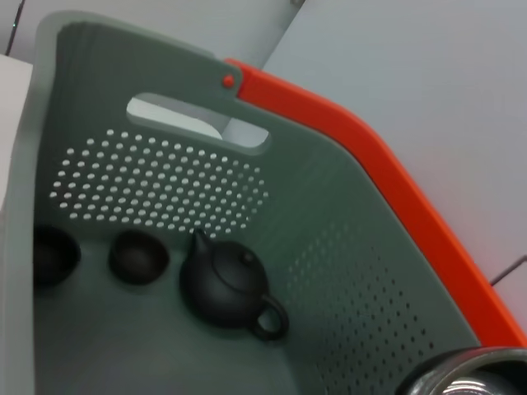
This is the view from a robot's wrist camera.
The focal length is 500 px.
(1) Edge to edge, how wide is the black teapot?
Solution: 86 mm.
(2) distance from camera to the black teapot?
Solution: 397 mm.
